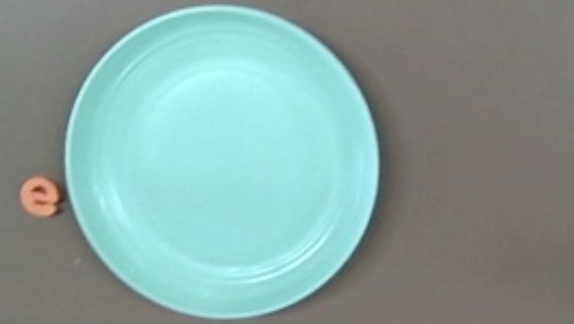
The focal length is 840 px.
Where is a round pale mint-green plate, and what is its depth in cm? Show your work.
Pixel: (220, 142)
Edges: (66, 162), (377, 162)
Size in pixels = 377 - 66 = 311 px
Physical size: about 19.8 cm
Depth = focal length * physical size / size in pixels = 840 * 19.8 / 311 = 53.5 cm
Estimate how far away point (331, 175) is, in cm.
54.6
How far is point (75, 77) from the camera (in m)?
0.550
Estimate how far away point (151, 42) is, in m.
0.527
